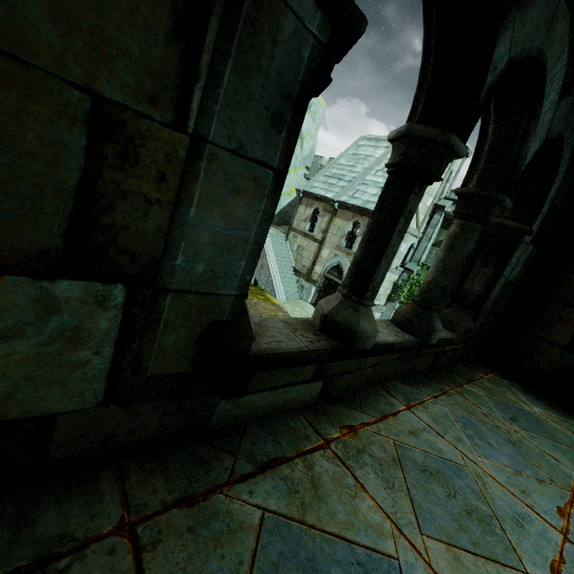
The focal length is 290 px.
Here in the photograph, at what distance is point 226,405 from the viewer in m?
1.24

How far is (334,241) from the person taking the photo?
20.0m

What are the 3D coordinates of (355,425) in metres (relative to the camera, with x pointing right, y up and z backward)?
(0.39, -0.78, -1.61)

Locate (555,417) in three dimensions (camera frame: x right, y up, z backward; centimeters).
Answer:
(262, -127, -280)

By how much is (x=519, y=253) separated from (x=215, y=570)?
3442mm

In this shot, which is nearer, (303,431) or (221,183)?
(221,183)

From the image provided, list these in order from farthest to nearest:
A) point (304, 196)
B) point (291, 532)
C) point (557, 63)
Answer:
point (304, 196) > point (557, 63) > point (291, 532)

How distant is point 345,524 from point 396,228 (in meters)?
1.34

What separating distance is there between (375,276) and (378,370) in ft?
2.62

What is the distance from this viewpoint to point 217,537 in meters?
0.88

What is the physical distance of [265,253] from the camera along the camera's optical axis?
21.3m

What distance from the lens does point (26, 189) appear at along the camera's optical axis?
0.59 m

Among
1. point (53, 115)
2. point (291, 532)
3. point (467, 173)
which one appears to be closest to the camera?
point (53, 115)

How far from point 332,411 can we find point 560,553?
3.70 ft

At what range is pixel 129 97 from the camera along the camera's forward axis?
0.62 metres

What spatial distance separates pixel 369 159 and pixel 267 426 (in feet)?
76.6

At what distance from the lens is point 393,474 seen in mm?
1366

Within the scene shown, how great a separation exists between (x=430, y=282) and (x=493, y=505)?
4.71 feet

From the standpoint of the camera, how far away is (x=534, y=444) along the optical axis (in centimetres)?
214

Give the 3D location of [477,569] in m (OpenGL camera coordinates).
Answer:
(0.71, -1.06, -1.07)

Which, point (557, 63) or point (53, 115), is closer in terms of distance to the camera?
point (53, 115)

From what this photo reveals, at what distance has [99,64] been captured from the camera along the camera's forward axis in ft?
1.88

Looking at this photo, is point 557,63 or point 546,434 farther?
point 546,434
